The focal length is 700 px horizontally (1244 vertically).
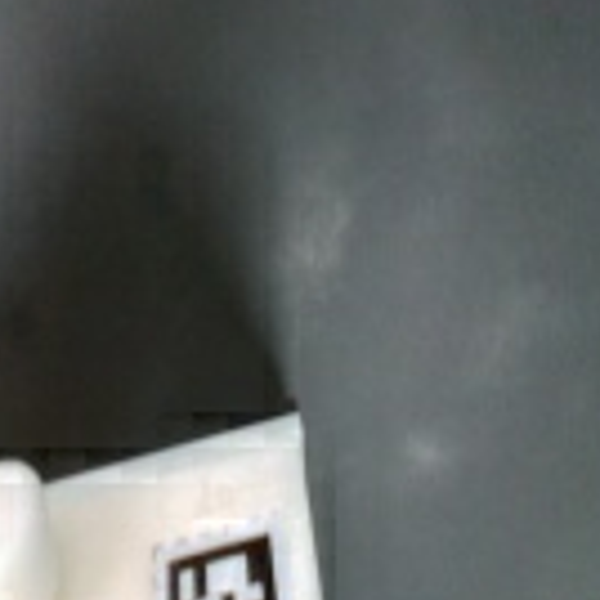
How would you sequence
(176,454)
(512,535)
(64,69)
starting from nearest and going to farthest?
(64,69), (176,454), (512,535)

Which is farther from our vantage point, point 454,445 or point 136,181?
point 454,445

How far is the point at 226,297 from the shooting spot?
0.145m

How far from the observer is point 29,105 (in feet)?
0.418

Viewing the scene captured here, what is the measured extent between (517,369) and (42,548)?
102 mm

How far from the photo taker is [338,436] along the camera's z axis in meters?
0.158

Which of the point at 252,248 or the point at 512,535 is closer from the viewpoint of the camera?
the point at 252,248

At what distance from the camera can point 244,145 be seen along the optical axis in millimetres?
136

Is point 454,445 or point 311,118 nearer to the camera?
point 311,118

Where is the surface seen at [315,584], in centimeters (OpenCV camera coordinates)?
(0.3, 2.9, 12.7)

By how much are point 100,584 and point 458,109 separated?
86 mm

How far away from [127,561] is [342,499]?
0.052 metres

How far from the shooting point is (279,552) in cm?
13.1

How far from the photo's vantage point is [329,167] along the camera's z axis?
0.140 meters

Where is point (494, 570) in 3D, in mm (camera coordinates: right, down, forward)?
(47, 37, 176)

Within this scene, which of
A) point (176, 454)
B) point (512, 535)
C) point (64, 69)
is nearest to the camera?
point (64, 69)

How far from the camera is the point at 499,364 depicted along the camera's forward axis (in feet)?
0.523

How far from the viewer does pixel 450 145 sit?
0.143 m

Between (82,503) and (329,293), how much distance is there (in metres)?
0.057

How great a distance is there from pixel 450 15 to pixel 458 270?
0.102ft

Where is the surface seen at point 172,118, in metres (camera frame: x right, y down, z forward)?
(-0.024, -0.019, 0.132)

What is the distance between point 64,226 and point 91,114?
14 mm

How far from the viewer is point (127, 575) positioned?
131 mm
